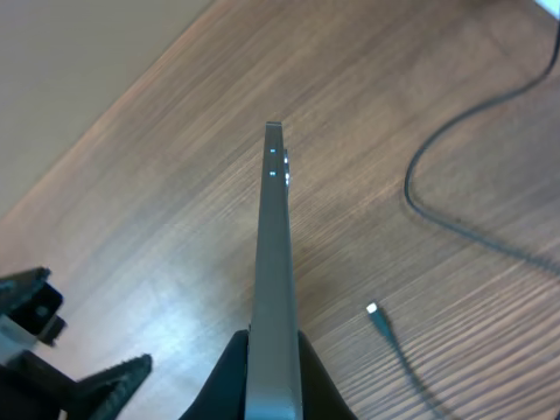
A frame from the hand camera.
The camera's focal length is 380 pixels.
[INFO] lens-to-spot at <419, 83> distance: 41 cm
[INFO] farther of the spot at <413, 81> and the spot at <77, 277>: the spot at <77, 277>
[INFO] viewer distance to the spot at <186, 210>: 50 cm
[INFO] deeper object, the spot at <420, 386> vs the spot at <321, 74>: the spot at <321, 74>
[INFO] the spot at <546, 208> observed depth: 34 cm
